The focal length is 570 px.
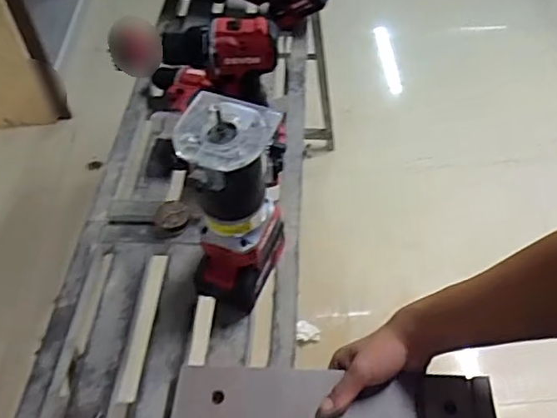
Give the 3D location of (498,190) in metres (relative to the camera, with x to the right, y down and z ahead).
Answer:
(0.722, -0.064, 1.870)

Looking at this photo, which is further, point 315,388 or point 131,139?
point 131,139

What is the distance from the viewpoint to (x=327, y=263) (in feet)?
5.795

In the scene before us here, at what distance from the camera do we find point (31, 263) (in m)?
1.693

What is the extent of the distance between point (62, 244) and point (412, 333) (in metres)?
1.379

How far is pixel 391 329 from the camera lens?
617 mm

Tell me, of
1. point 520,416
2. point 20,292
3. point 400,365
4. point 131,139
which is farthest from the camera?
point 20,292

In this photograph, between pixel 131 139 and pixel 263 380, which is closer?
pixel 263 380

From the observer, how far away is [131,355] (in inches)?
26.52

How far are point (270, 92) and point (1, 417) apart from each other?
113.7 centimetres

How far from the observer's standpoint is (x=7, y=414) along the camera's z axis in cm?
153.6

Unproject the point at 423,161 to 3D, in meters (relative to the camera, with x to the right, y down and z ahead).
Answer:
(0.484, -0.162, 1.898)

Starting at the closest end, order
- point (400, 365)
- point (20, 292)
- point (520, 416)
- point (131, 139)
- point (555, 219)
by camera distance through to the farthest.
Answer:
point (400, 365), point (131, 139), point (520, 416), point (20, 292), point (555, 219)

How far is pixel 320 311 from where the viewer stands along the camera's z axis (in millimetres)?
1765

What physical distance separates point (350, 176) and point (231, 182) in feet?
4.260

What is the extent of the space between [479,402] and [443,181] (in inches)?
52.78

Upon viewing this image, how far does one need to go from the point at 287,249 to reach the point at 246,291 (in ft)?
0.264

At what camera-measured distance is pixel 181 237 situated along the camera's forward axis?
2.535 ft

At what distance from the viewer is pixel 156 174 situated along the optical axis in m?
0.838

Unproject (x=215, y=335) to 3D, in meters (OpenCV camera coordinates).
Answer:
(-0.073, 0.145, 0.695)

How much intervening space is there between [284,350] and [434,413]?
0.561ft

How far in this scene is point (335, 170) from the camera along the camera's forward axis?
6.017 feet

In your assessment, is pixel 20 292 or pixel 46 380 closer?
pixel 46 380
